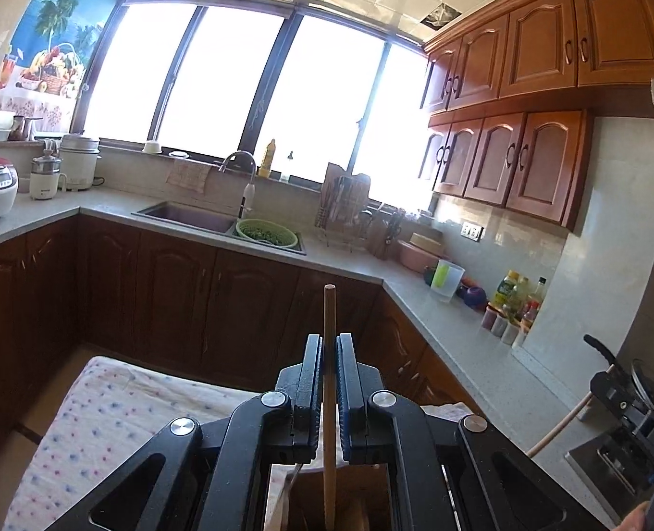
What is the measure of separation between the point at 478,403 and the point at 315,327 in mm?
839

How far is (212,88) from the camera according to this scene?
154.1 cm

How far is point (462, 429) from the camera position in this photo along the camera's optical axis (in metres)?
0.061

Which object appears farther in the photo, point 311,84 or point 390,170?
point 390,170

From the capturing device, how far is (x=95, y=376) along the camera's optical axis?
355mm

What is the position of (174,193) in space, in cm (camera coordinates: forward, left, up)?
(150.5, 87.3, 41.4)

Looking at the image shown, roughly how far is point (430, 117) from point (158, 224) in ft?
5.074

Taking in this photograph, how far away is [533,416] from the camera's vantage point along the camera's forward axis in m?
0.502

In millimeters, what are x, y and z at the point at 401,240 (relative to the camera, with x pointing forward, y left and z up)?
(1704, -440, 144)

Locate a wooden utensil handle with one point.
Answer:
[329,317]

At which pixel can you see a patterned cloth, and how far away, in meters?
(100,413), 0.299 meters

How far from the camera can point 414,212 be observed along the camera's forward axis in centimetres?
184.2

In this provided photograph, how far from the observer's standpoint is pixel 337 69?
5.327 feet

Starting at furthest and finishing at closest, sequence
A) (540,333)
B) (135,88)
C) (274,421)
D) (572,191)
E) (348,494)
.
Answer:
1. (135,88)
2. (540,333)
3. (572,191)
4. (348,494)
5. (274,421)

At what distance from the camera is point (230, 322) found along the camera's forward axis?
1236 millimetres

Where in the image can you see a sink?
(187, 216)

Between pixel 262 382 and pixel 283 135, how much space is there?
1420mm

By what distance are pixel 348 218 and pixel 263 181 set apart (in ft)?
1.701

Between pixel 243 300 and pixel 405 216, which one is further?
pixel 405 216

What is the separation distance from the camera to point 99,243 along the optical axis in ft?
3.348
